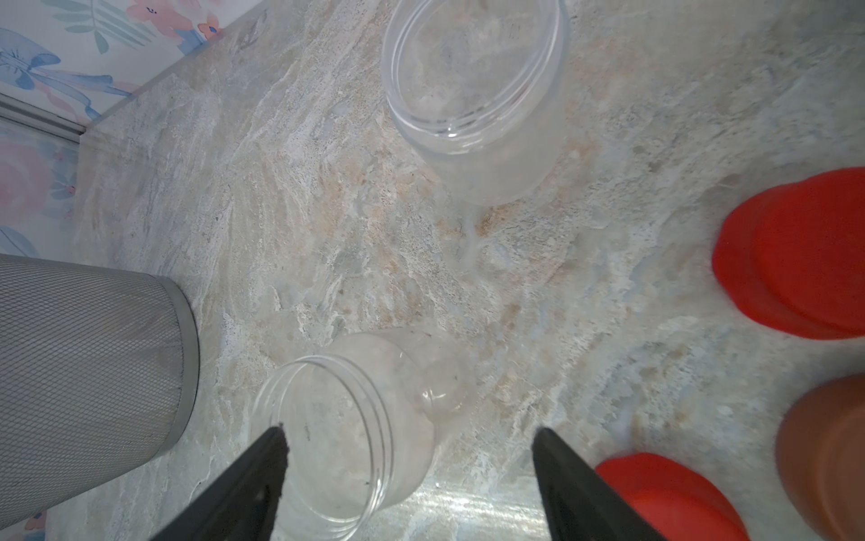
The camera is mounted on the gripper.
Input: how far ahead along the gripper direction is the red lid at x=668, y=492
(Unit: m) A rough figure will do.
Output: about 0.02 meters
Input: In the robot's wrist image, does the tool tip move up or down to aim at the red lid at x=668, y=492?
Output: down
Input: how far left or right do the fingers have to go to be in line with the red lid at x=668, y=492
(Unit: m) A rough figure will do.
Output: right: 0.12 meters
